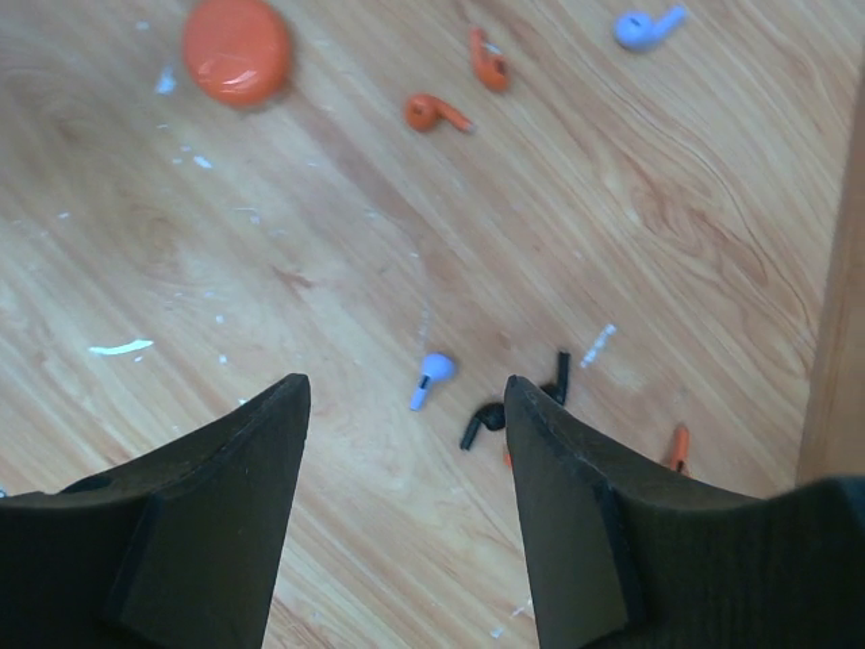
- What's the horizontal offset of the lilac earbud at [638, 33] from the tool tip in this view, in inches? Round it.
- 4 in to the right.
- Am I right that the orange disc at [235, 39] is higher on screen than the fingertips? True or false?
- True.
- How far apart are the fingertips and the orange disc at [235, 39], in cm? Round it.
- ~19 cm.
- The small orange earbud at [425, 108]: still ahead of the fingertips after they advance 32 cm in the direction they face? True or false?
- False.
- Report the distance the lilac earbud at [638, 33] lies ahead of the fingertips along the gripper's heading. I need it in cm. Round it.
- ~18 cm.
